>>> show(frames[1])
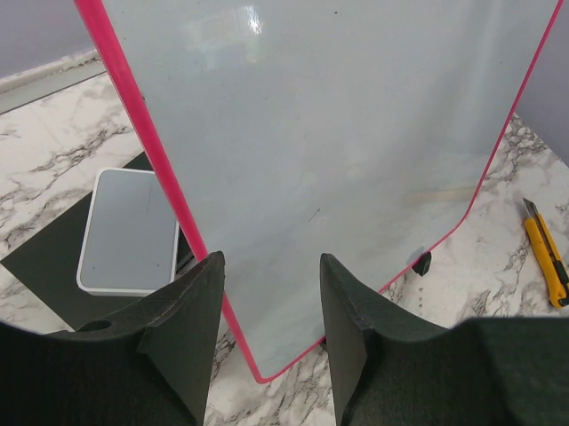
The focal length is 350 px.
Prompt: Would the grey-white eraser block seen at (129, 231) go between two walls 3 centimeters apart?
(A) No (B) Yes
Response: A

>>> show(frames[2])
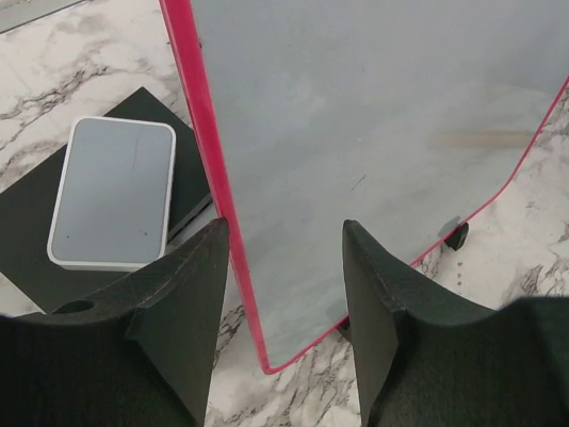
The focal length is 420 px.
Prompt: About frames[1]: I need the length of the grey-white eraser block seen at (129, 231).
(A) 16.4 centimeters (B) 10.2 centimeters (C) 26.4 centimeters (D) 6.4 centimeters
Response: B

